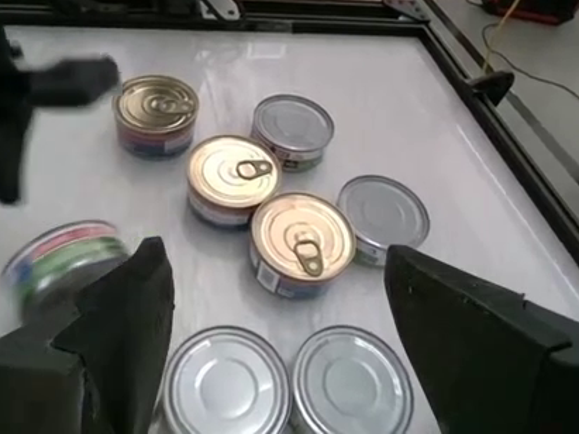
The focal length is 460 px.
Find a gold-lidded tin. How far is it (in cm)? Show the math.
Pixel: (302, 236)
Endpoints: (302, 193), (302, 298)
Span in the image = 298 - 193 = 105 px
Real span ~ 8.9 cm
Depth = focal length * real span / span in the image = 460 * 8.9 / 105 = 39.0 cm
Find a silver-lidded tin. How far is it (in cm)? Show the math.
Pixel: (293, 128)
Endpoints: (265, 99), (322, 158)
Span in the image = sqrt((322 - 265)**2 + (158 - 99)**2) = 82 px
Real span ~ 8.8 cm
Depth = focal length * real span / span in the image = 460 * 8.8 / 82 = 49.4 cm
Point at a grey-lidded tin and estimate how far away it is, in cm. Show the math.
Pixel: (352, 392)
Endpoints: (292, 379), (409, 379)
Span in the image = 409 - 292 = 117 px
Real span ~ 8.3 cm
Depth = focal length * real span / span in the image = 460 * 8.3 / 117 = 32.6 cm
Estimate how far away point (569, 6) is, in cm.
252.8
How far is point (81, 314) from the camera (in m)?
0.07
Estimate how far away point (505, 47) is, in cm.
239.5
